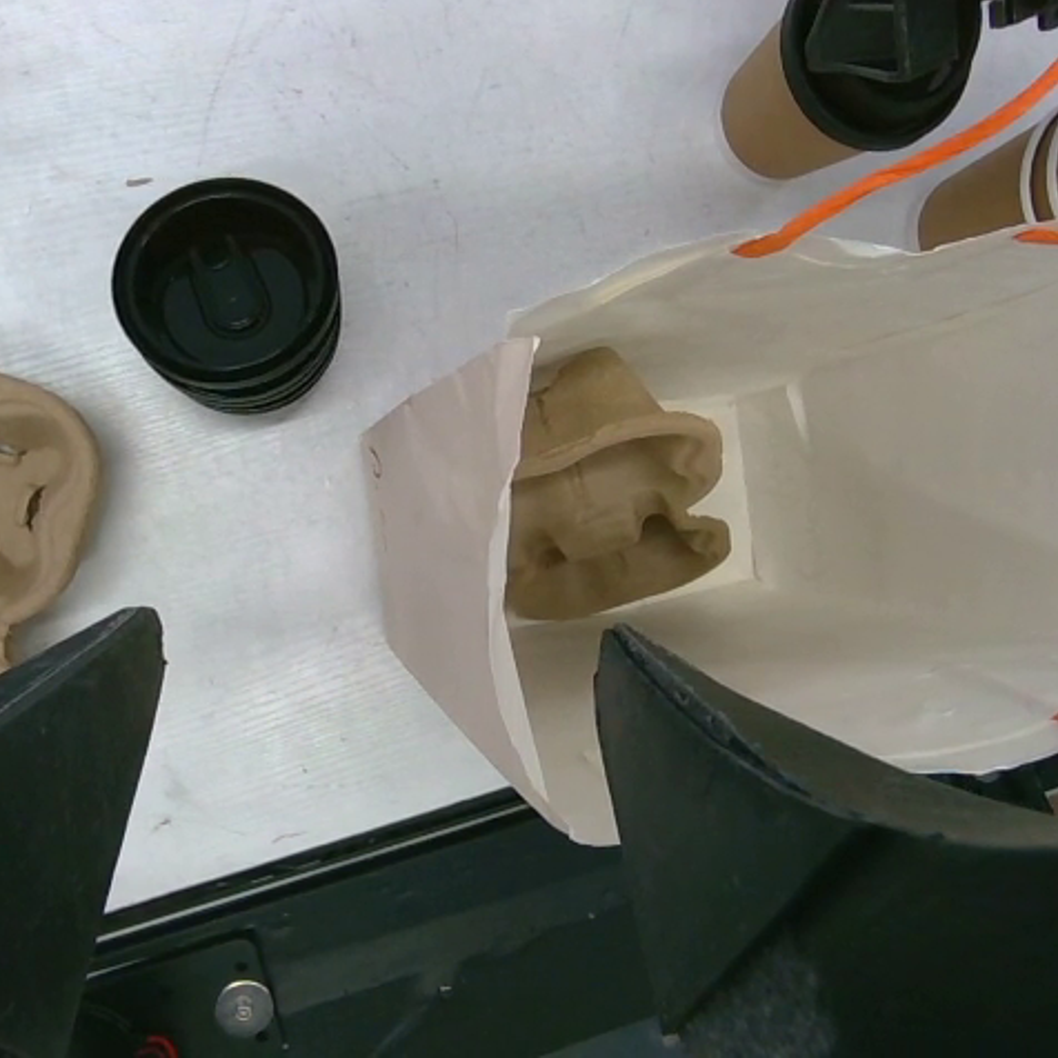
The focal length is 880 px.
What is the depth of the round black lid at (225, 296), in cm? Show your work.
Actual size ≈ 9.0 cm
Opposite edges: (114, 296), (338, 296)
Size in pixels = 338 - 114 = 224 px
Depth = focal length * actual size / size in pixels = 880 * 9.0 / 224 = 35.4 cm
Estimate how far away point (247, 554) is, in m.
0.44
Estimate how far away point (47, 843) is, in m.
0.10
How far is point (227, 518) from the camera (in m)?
0.44
